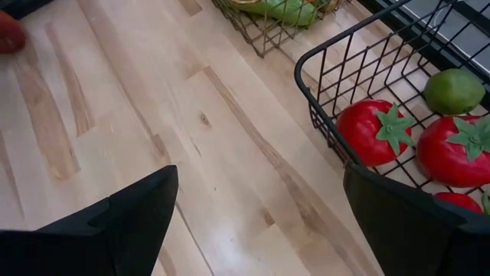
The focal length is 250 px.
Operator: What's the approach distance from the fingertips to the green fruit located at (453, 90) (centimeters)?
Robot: 15.9 cm.
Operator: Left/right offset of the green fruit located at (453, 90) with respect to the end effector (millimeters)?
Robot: Right 206 mm.
